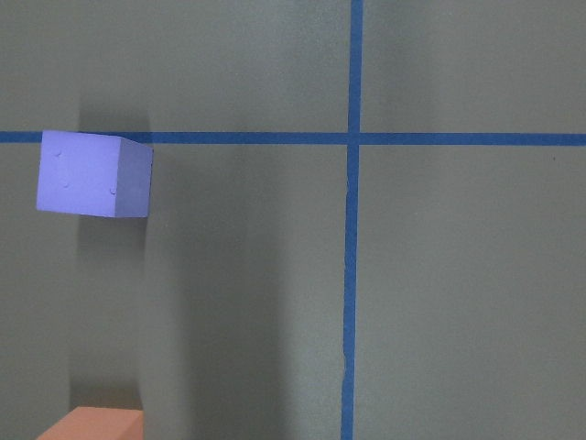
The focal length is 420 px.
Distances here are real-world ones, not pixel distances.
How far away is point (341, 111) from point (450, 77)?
93mm

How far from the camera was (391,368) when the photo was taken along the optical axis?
0.357m

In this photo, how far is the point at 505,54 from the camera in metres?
0.349

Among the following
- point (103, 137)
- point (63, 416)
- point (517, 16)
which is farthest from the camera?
point (63, 416)

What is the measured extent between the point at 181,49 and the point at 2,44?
0.166m

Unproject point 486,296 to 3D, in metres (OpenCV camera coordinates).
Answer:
(0.161, 0.065, 0.351)

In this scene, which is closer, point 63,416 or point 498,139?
point 498,139

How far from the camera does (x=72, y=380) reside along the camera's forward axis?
375mm

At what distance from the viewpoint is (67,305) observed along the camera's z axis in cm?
37.5

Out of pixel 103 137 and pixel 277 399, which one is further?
pixel 277 399

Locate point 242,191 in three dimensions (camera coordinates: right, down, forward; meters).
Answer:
(-0.044, -0.024, 0.364)

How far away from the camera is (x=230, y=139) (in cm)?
36.4

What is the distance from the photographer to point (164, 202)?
36.9cm

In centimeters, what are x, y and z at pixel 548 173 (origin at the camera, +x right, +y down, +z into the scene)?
(21.1, -3.7, 34.7)

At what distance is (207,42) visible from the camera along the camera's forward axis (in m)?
0.365

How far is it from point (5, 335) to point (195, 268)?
7.33 inches

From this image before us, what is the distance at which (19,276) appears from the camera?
1.240 feet

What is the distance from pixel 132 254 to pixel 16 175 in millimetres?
129

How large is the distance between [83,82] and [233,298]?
23.2 cm

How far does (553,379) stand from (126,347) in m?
0.363

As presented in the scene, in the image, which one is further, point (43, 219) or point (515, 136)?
point (43, 219)

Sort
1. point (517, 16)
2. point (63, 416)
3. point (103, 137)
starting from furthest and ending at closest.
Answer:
1. point (63, 416)
2. point (517, 16)
3. point (103, 137)

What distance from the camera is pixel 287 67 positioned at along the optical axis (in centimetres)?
36.1
